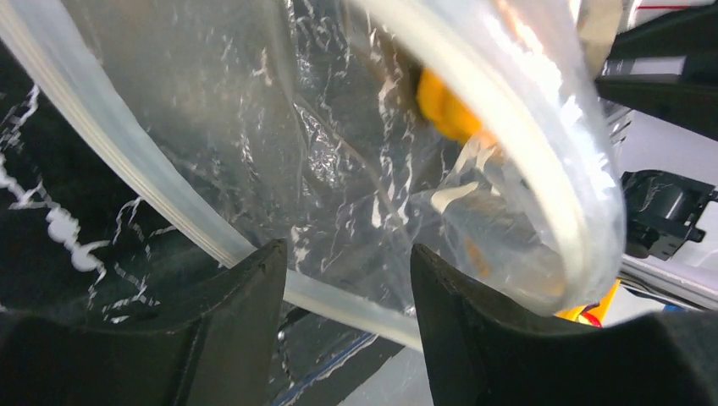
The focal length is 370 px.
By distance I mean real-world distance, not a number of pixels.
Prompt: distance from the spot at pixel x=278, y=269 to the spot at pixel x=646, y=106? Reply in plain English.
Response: ~0.213 metres

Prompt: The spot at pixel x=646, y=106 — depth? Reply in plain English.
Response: I'd estimate 0.198 metres.

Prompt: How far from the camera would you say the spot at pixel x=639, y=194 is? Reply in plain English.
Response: It's roughly 0.382 metres from the lens.

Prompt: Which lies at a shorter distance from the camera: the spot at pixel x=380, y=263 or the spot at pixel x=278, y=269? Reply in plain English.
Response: The spot at pixel x=278, y=269 sits closer.

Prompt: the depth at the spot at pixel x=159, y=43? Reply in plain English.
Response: 0.133 metres, roughly.

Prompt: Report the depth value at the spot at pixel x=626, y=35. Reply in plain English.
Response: 0.202 metres.

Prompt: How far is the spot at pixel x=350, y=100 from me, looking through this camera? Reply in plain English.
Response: About 0.203 metres from the camera.

